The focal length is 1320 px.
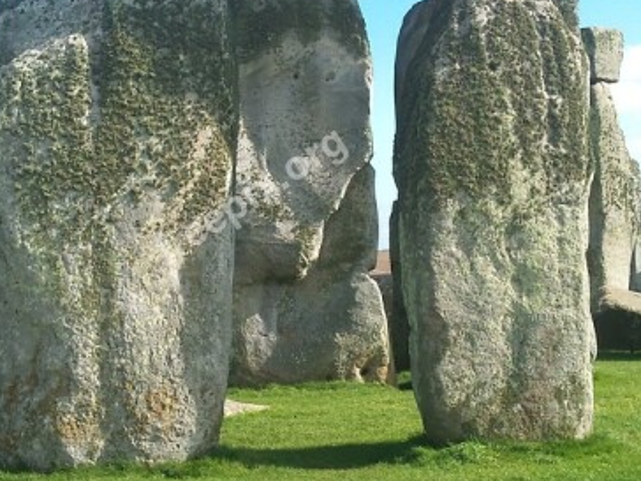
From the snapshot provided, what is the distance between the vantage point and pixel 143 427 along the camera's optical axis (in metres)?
7.83

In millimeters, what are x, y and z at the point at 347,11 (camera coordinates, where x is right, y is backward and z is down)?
(268, -12988, -2251)

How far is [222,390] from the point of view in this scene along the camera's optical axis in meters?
8.23

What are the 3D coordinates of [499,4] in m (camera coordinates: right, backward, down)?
(1.12, -8.31, -1.48)

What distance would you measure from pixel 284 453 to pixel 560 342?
1912 mm

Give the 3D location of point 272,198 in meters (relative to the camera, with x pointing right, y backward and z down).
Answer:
(-0.47, -12.70, -0.41)

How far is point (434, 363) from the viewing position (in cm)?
813

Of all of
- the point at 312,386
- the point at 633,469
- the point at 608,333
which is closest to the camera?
the point at 633,469

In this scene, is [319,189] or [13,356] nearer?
[13,356]

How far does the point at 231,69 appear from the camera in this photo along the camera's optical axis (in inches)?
324

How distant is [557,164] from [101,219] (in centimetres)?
288

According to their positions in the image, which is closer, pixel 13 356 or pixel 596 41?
pixel 13 356

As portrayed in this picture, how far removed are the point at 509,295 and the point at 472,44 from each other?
1.58 meters

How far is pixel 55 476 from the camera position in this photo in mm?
7596

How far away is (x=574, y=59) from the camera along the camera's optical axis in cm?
849

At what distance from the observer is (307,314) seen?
510 inches

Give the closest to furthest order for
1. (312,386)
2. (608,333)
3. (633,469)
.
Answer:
(633,469) < (312,386) < (608,333)

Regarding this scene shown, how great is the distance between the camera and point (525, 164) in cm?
827

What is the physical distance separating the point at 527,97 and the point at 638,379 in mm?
5166

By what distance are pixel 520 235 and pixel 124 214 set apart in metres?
2.46

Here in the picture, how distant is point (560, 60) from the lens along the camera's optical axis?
27.6 feet

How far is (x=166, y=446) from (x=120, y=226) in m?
1.35
